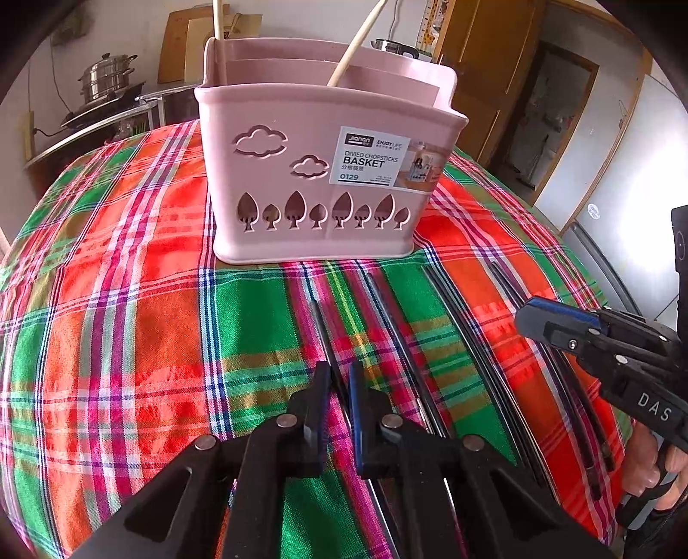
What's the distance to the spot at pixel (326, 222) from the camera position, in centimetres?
around 16 cm
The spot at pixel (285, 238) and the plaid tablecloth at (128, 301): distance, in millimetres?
around 108 mm
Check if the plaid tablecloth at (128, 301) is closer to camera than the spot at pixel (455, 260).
yes
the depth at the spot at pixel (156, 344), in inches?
around 5 in
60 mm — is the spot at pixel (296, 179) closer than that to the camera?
no
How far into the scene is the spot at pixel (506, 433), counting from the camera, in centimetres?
around 12 cm
